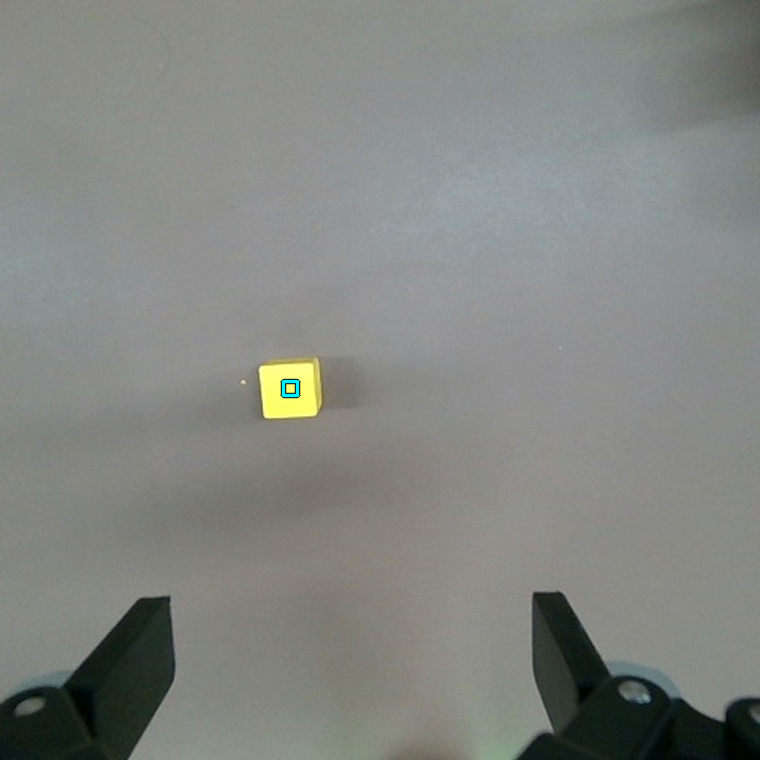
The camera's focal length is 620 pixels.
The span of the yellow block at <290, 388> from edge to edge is 5.6 centimetres.
